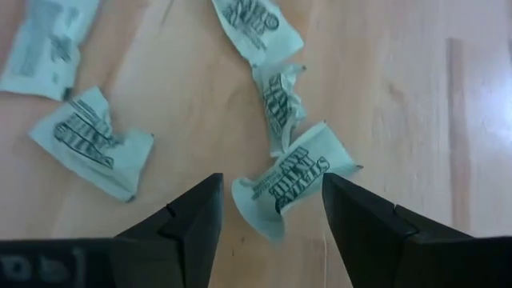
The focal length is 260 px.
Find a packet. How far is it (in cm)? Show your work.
Position in the image: (104, 155)
Opposite edges: (58, 108), (139, 175)
Apparent size = √((139 - 58)² + (175 - 108)²) = 105 px
True size ≈ 4.7 cm
Depth = focal length · true size / apparent size = 260 · 4.7 / 105 = 11.6 cm
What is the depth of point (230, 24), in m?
0.142
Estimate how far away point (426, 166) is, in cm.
13.3
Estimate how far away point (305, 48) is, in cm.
14.6
